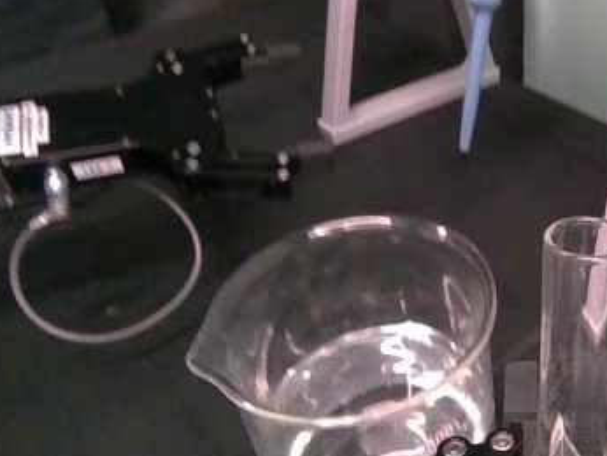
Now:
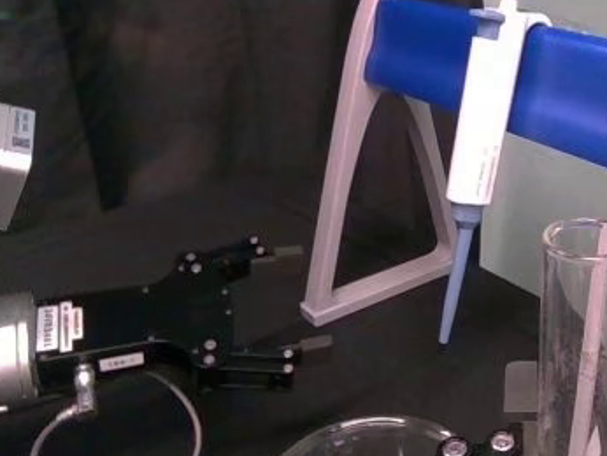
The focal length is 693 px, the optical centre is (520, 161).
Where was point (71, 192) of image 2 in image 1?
[79, 14]
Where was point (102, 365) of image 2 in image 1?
[76, 171]
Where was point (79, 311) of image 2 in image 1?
[44, 112]
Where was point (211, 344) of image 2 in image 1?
[194, 149]
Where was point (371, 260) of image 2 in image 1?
[394, 75]
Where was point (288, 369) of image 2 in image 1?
[283, 176]
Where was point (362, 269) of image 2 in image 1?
[384, 84]
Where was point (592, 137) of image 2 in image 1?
out of view
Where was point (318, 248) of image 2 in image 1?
[330, 57]
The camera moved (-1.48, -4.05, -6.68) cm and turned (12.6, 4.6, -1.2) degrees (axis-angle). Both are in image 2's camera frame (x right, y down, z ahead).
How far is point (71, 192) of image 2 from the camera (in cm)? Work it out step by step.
In image 1: (79, 14)
Lens distortion: small
Corrected for the turn = (79, 14) rotated by (-12.6, -4.6, 1.2) degrees = (10, 155)
Disparity in x = 10 - 71 = -61 px
Pixels from centre = 10 - 520 = -510 px
Depth = (focal length * move right - pixels from centre * move ahead) / disparity = (693 * (-1.48) - (-510) * (-6.68)) / (-61) = (-1025.64 - 3406.8) / (-61) = -4432.44 / (-61) = 72.7 cm
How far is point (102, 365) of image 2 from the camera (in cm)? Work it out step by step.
In image 1: (76, 171)
Lens distortion: small
Corrected for the turn = (76, 171) rotated by (-12.6, -4.6, 1.2) degrees = (-23, 321)
Disparity in x = -23 - 102 = -125 px
Pixels from centre = -23 - 520 = -543 px
Depth = (focal length * move right - pixels from centre * move ahead) / disparity = (693 * (-1.48) - (-543) * (-6.68)) / (-125) = (-1025.64 - 3627.24) / (-125) = -4652.88 / (-125) = 37.2 cm
